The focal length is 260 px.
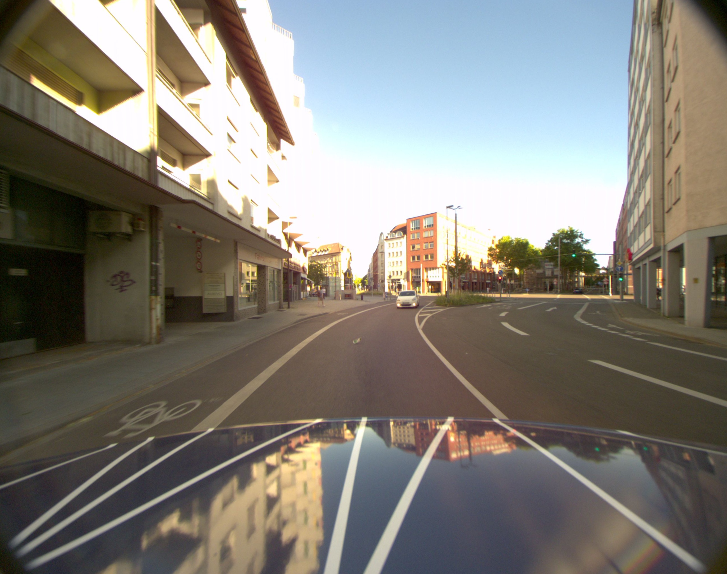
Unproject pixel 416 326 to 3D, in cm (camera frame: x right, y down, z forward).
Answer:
(228, 164, 1133)

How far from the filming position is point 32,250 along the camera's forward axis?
5533 mm

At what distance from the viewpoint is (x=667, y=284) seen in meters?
13.1

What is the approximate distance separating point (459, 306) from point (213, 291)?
18.1 meters

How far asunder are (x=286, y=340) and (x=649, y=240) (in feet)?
64.8

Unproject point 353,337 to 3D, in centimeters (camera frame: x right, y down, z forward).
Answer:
(-41, 168, 890)

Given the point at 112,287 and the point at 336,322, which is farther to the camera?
the point at 336,322

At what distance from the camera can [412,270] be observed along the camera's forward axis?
76049 mm

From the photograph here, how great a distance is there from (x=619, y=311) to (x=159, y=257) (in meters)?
25.3

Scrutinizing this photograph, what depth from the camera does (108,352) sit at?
6.29 metres

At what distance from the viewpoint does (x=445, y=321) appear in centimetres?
1300

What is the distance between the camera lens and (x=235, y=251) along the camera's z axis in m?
11.9

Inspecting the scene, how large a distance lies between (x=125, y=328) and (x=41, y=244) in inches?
96.3

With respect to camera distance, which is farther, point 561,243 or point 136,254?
point 561,243

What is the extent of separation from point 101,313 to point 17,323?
143 centimetres

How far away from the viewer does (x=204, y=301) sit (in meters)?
11.3

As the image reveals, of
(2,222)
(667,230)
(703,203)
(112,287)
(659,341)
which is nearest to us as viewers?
(2,222)

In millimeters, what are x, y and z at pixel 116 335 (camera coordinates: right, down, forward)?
(-6523, 1205, 6707)

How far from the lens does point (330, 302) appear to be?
97.8ft

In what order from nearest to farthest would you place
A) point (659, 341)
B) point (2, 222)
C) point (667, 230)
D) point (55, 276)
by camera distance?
point (2, 222) < point (55, 276) < point (659, 341) < point (667, 230)

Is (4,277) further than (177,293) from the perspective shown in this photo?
No

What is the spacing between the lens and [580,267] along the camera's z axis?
70752mm

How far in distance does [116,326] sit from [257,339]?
3.66m
